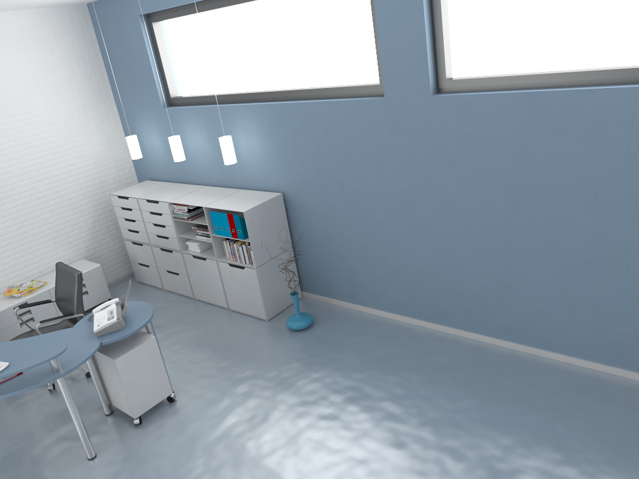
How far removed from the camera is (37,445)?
4204 millimetres

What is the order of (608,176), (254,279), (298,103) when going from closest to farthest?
1. (608,176)
2. (298,103)
3. (254,279)

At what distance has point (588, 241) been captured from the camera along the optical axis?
3.69 meters

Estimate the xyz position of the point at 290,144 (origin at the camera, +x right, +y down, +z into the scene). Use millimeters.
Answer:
(-266, -872, 5071)

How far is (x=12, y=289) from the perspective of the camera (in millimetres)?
5773

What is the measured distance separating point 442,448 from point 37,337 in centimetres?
305

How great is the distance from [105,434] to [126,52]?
405 cm

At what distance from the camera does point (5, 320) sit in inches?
217

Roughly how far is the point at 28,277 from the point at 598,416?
5656 mm

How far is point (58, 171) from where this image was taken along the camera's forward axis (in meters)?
6.21

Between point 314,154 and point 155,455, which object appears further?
point 314,154

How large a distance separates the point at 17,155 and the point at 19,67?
2.99ft

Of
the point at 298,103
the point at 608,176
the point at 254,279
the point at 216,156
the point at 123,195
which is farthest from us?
the point at 123,195

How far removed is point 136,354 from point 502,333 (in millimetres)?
2835

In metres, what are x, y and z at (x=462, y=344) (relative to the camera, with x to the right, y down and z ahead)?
(1.18, 0.86, 4.54)

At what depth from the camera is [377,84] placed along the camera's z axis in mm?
4352

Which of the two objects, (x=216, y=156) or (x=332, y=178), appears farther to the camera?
(x=216, y=156)

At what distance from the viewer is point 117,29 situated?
604 cm

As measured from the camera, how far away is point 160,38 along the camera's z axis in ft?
19.3

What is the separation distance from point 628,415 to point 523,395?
2.11 feet

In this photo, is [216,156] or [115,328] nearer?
[115,328]

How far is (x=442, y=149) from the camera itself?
13.5 ft

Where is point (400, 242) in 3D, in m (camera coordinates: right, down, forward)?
(0.69, 0.03, 4.71)
